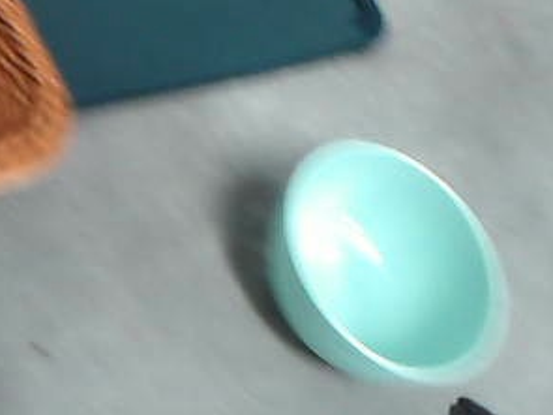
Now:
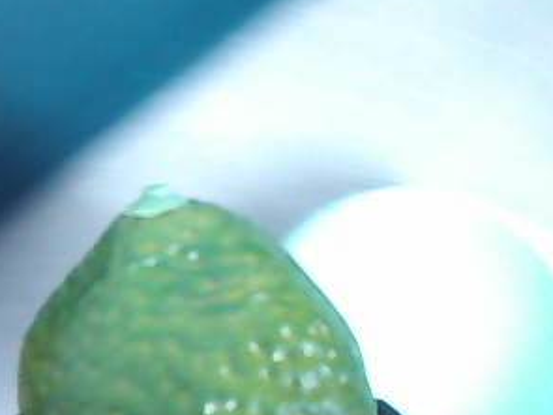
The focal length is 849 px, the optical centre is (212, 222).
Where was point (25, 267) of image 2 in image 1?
[134, 138]
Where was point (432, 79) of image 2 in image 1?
[403, 143]
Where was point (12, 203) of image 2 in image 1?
[135, 100]
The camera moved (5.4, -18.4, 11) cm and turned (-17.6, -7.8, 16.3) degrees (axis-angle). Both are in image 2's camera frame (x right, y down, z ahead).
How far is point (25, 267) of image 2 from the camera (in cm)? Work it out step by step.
Same point in image 1: (134, 138)
Lens distortion: small
Corrected for the turn = (134, 138) rotated by (17.6, 7.8, -16.3) degrees = (187, -127)
Parallax in y = -127 − 267 = -394 px
Pixels from centre = -127 − 222 = -349 px
Depth = (focal length × move down − pixels from centre × move ahead) / parallax = (849 × (-18.4) − (-349) × 11) / (-394) = (-15621.6 − (-3839)) / (-394) = -11782.6 / (-394) = 29.9 cm
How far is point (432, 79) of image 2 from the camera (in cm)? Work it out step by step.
Same point in image 1: (403, 143)
Lens distortion: small
Corrected for the turn = (403, 143) rotated by (17.6, 7.8, -16.3) degrees = (478, -221)
Parallax in y = -221 − 79 = -300 px
Pixels from centre = -221 − 222 = -443 px
Depth = (focal length × move down − pixels from centre × move ahead) / parallax = (849 × (-18.4) − (-443) × 11) / (-300) = (-15621.6 − (-4873)) / (-300) = -10748.6 / (-300) = 35.8 cm
